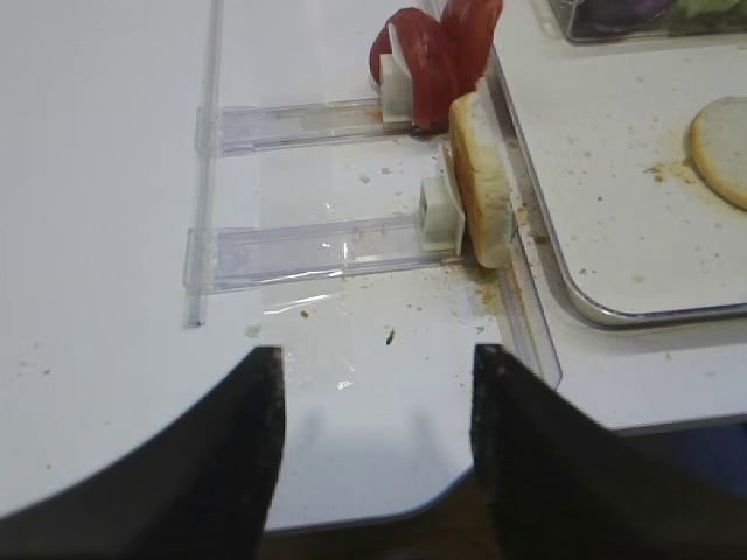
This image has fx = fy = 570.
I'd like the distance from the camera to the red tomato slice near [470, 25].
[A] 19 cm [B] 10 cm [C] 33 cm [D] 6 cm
[C]
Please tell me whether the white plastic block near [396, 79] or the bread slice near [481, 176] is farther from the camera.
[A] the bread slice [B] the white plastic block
[B]
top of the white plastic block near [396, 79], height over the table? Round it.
5 cm
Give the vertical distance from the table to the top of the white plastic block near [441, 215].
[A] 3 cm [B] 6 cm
[B]
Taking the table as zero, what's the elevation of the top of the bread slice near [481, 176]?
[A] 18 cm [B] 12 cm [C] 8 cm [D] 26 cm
[C]
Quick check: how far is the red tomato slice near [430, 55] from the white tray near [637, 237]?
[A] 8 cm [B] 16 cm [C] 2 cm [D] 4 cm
[B]
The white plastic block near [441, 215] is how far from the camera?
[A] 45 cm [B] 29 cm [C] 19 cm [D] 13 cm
[B]
